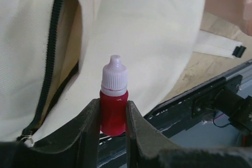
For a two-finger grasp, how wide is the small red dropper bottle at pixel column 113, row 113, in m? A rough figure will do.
0.02
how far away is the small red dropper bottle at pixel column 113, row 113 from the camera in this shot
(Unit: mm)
128
